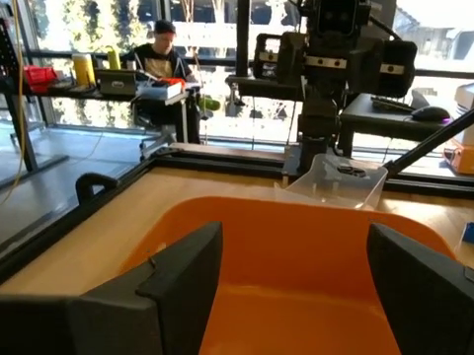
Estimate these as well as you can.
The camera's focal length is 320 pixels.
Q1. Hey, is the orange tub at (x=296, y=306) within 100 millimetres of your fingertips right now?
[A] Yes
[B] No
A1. B

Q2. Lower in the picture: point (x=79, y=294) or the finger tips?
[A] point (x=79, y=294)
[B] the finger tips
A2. A

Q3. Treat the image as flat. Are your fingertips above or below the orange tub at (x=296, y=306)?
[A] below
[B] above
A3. B

